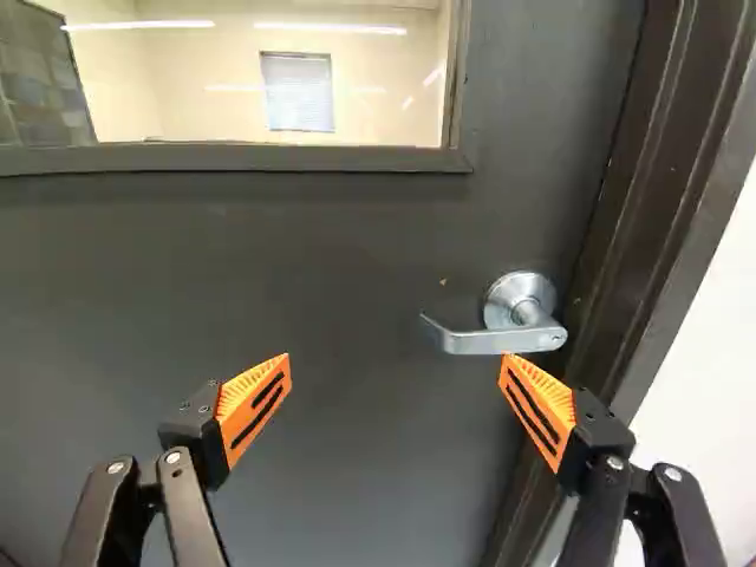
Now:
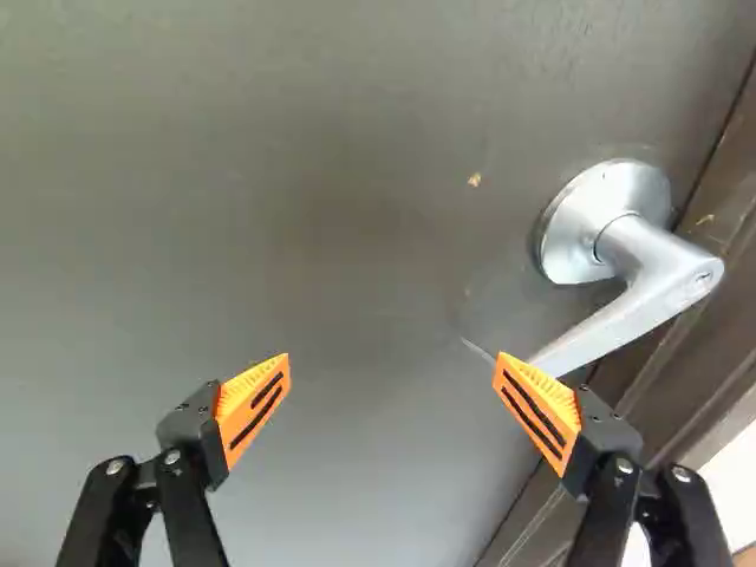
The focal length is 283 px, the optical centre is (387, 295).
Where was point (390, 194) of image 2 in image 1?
[400, 287]
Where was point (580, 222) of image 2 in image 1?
[504, 299]
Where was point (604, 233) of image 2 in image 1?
[516, 307]
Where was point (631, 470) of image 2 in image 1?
on the gripper
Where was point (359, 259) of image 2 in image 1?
[381, 319]
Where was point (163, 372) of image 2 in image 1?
hidden
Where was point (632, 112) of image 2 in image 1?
[526, 247]
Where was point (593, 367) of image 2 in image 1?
hidden
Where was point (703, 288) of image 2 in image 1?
[561, 340]
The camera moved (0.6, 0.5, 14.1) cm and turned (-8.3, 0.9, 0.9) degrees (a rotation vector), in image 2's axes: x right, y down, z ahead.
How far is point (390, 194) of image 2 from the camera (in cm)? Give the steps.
Same point in image 1: (400, 287)
Lens distortion: small
With the camera's turn undone = (400, 287) rotated by (8.3, -0.9, -0.9) degrees = (395, 245)
Disparity in y = 245 - 194 = 51 px
Pixels from centre = 245 - 295 = -50 px
Depth = (focal length · move down - pixels from centre · move ahead) / disparity = (283 · 0.5 - (-50) · 14.1) / 51 = (141.5 - (-705)) / 51 = 846.5 / 51 = 16.6 cm
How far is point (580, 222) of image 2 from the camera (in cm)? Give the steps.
Same point in image 1: (504, 299)
Lens distortion: small
With the camera's turn undone = (504, 299) rotated by (8.3, -0.9, -0.9) degrees = (500, 256)
Disparity in x = 500 - 580 = -80 px
Pixels from centre = 500 - 387 = 113 px
Depth = (focal length · move right - pixels from centre · move ahead) / disparity = (283 · 0.6 - 113 · 14.1) / (-80) = (169.8 - 1593.3) / (-80) = -1423.5 / (-80) = 17.8 cm
